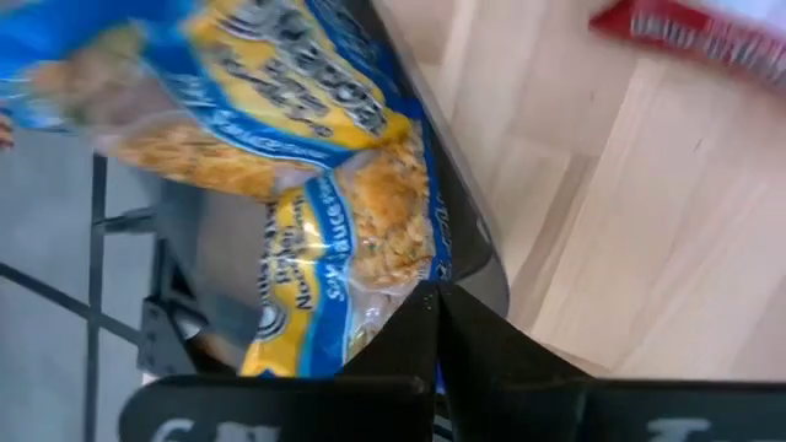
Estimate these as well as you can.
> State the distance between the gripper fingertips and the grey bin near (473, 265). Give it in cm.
Straight-line range from the fingertips to the grey bin near (473, 265): 12.7cm.
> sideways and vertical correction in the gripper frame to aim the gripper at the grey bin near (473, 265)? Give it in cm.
The in-plane displacement from the gripper axis to the grey bin near (473, 265) amounts to 3.4cm right and 4.6cm down.
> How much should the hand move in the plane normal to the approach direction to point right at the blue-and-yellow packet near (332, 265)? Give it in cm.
To line the gripper up with the blue-and-yellow packet near (332, 265) in its own frame, it should move 4.2cm left and 2.9cm down.
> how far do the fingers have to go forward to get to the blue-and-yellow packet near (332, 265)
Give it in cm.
Along the tool axis, the blue-and-yellow packet near (332, 265) sits beyond the tool tip by 7.8cm.
